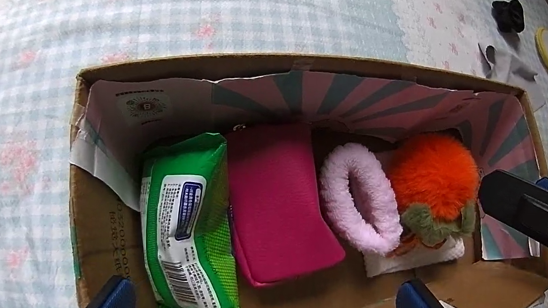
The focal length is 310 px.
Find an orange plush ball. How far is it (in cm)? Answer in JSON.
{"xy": [435, 181], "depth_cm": 20.5}
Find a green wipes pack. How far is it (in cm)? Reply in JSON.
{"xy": [192, 236], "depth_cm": 17.4}
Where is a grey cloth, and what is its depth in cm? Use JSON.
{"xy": [508, 65], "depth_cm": 32.1}
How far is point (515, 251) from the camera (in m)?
0.210
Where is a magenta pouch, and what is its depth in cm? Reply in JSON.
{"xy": [279, 206], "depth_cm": 19.2}
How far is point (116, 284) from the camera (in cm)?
10.3
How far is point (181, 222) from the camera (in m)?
0.167
